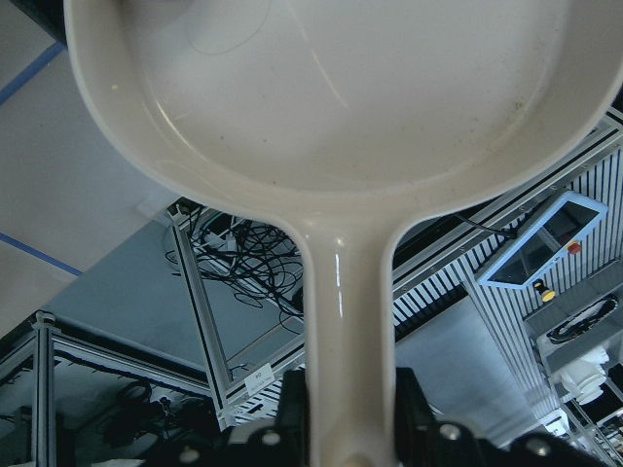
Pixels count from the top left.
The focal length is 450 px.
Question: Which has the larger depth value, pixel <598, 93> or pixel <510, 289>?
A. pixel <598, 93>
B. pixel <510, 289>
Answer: B. pixel <510, 289>

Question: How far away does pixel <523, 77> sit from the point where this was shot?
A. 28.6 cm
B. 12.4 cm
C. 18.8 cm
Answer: C. 18.8 cm

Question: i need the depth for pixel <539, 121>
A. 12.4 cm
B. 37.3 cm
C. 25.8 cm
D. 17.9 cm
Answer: D. 17.9 cm

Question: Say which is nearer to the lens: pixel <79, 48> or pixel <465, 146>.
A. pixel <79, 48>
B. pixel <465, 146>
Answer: A. pixel <79, 48>

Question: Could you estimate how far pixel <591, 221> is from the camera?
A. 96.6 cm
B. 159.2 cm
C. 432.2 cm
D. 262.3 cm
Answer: A. 96.6 cm

